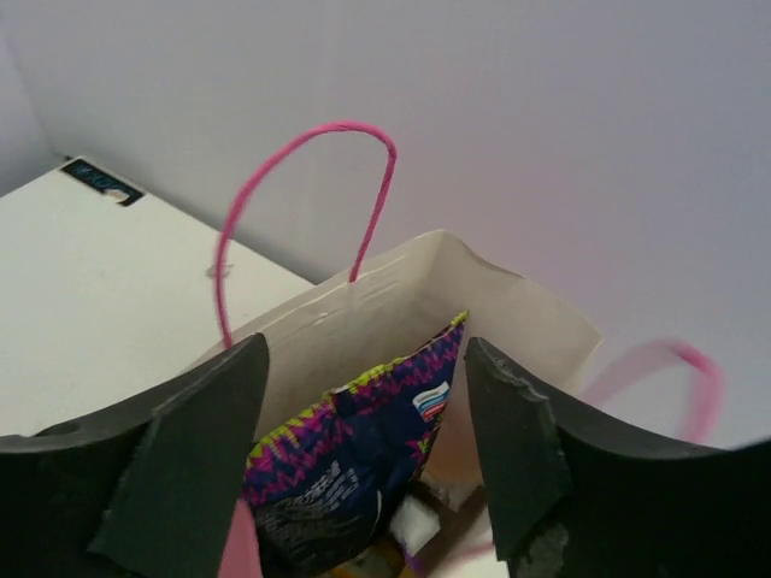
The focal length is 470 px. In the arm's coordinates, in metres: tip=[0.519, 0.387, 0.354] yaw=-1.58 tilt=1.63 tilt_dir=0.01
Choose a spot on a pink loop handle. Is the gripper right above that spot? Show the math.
Pink loop handle: at (654, 355)
Spot straight below the gripper: (320, 508)
Gap right in the picture ≈ 0.290 m
Gap up in the picture ≈ 0.163 m
Picture right, in the arm's axes = (cos(yaw), sin(yaw)) = (cos(-1.58), sin(-1.58)) = (-0.009, -1.000)
Picture up, in the arm's axes = (-sin(yaw), cos(yaw)) = (1.000, -0.009)
Move = gap right × picture right + gap up × picture up = 0.290 × (-0.009, -1.000) + 0.163 × (1.000, -0.009) = (0.160, -0.291) m
Target = tip + move = (0.519, 0.387) + (0.160, -0.291) = (0.679, 0.096) m
Distance to move = √(0.160² + (-0.291)²) = 0.332 m
Lined up (within 0.02 m)? 0.332 ≥ 0.02, so no
